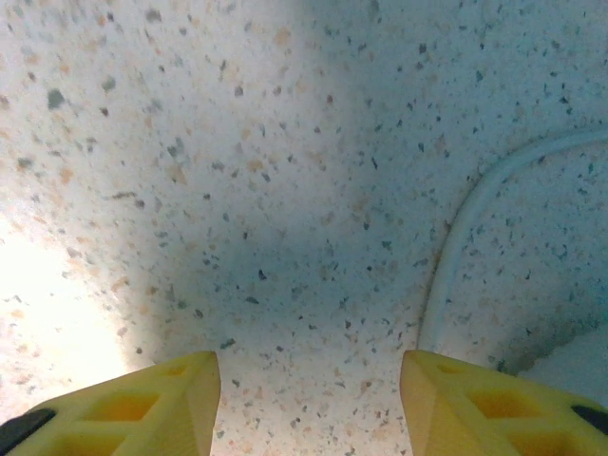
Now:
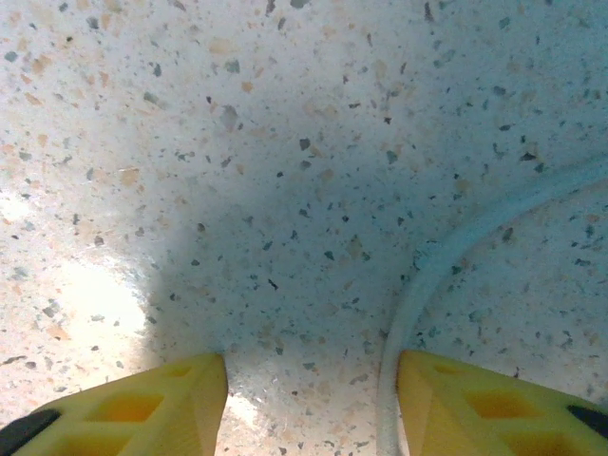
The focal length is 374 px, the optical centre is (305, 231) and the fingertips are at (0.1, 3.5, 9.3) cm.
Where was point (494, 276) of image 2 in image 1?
[528, 189]
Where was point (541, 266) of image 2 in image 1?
[558, 190]
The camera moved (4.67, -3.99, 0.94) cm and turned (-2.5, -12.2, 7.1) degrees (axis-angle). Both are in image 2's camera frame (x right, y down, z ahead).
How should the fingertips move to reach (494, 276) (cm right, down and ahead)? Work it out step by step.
In image 1: (528, 189)
Lens distortion: small
Without the rotation = (528, 189) rotated by (2.5, 12.2, -7.1) degrees = (646, 126)
Shift in x = 646 - 494 = 152 px
Pixels from centre = 646 - 305 = 341 px
Depth = (focal length · move right - pixels from centre · move ahead) / shift = (374 · 4.67 - 341 · 0.94) / 152 = (1746.58 - 320.54) / 152 = 1426.04 / 152 = 9.4 cm
Right of the camera = (x - centre x) · depth / focal length = (494 - 305) · 9.4 / 374 = 4.8 cm
Down from the camera = (y - centre y) · depth / focal length = (276 - 231) · 9.4 / 374 = 1.1 cm
From the fingertips = (right, down, depth) - fingertips = (4.8, 1.1, 9.4) - (0.1, 3.5, 9.3) = (4.7, -2.4, 0.1) cm
Would the fingertips close on that exact spot? no
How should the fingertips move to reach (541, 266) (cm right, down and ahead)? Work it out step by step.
In image 1: (558, 190)
Lens distortion: small
Without the rotation = (558, 190) rotated by (2.5, 12.2, -7.1) degrees = (689, 121)
Shift in x = 689 - 541 = 148 px
Pixels from centre = 689 - 305 = 384 px
Depth = (focal length · move right - pixels from centre · move ahead) / shift = (374 · 4.67 - 384 · 0.94) / 148 = (1746.58 - 360.96) / 148 = 1385.62 / 148 = 9.4 cm
Right of the camera = (x - centre x) · depth / focal length = (541 - 305) · 9.4 / 374 = 5.9 cm
Down from the camera = (y - centre y) · depth / focal length = (266 - 231) · 9.4 / 374 = 0.9 cm
From the fingertips = (right, down, depth) - fingertips = (5.9, 0.9, 9.4) - (0.1, 3.5, 9.3) = (5.8, -2.6, 0.1) cm
Would the fingertips close on that exact spot? no
